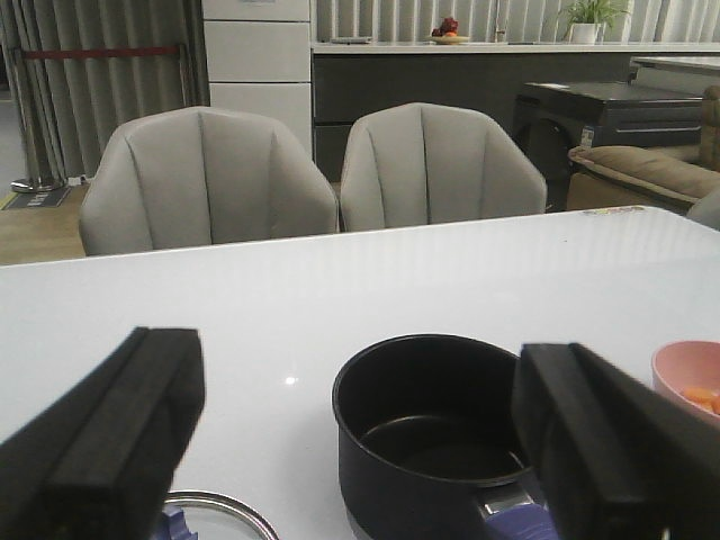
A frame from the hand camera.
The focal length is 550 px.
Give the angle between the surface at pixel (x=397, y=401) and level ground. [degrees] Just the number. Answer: 86
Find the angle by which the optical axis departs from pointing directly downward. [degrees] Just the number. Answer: 65
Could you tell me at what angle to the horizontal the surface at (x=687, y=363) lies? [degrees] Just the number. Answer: 66
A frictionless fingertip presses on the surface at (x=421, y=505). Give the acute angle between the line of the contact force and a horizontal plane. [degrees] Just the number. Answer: 4
